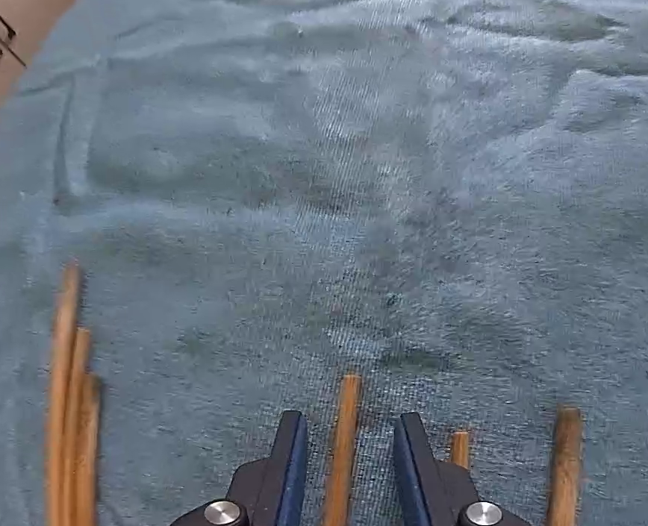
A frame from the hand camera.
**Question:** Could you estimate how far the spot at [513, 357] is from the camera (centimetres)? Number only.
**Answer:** 12.3

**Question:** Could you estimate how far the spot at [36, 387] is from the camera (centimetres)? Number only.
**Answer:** 16.2

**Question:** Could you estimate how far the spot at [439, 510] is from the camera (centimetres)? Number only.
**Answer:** 7.6

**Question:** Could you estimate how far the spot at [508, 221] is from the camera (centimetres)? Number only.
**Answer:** 13.9

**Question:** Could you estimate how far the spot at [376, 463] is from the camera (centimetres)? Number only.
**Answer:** 12.1

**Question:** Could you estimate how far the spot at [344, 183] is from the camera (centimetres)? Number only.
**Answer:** 15.9

